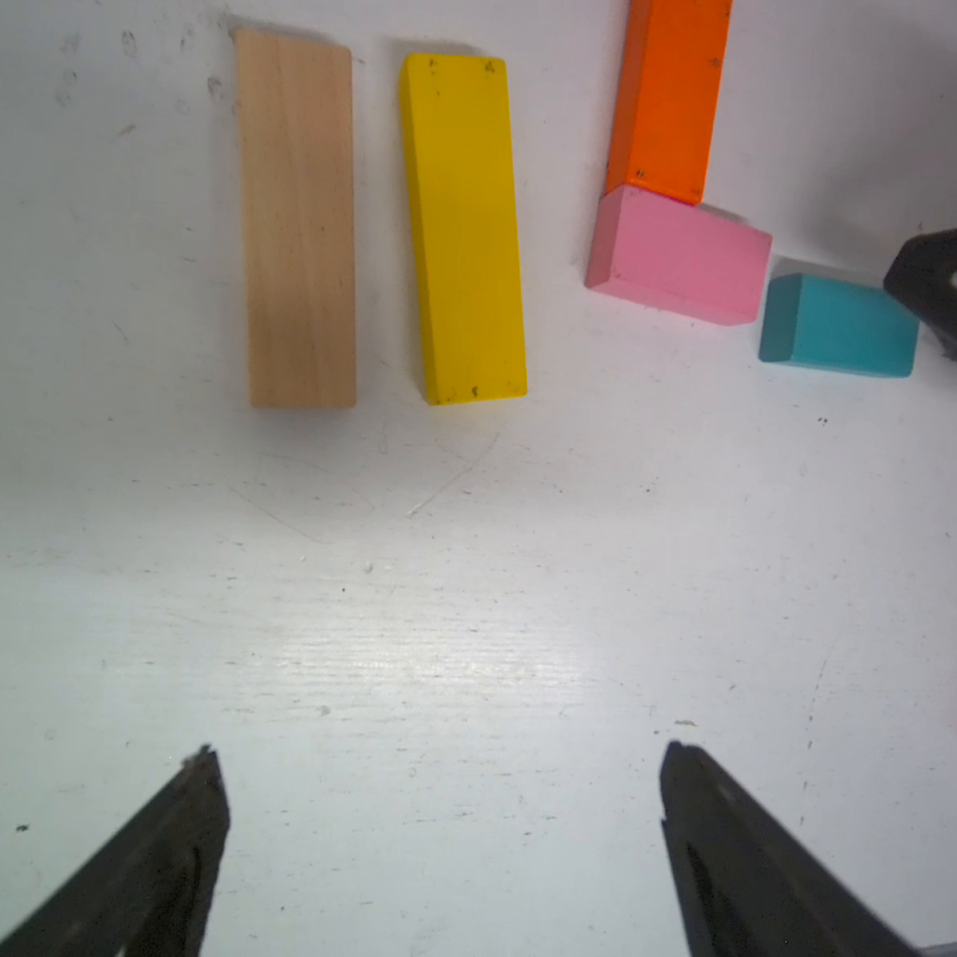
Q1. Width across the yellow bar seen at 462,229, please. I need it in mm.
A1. 31 millimeters

